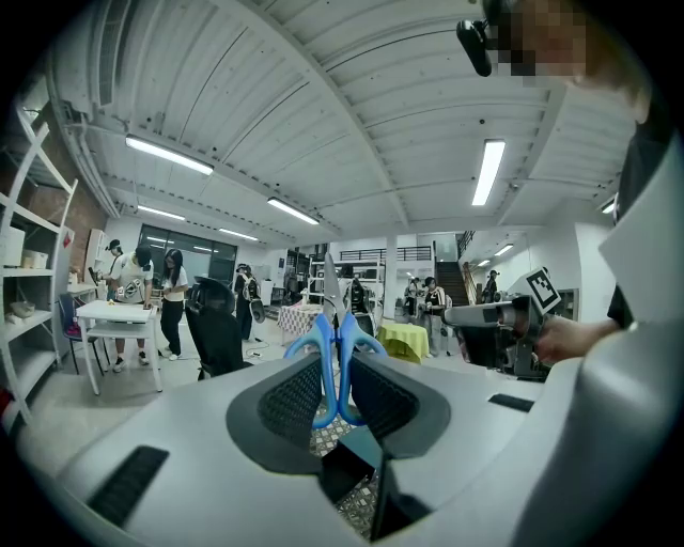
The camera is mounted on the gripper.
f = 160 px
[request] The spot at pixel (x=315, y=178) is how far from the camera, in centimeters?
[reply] 233.4 cm
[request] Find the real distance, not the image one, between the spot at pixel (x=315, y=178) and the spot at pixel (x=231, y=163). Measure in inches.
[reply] 51.8 in
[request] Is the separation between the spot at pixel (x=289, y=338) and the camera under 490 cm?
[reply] yep
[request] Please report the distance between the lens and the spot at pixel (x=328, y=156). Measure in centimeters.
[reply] 183.3 cm
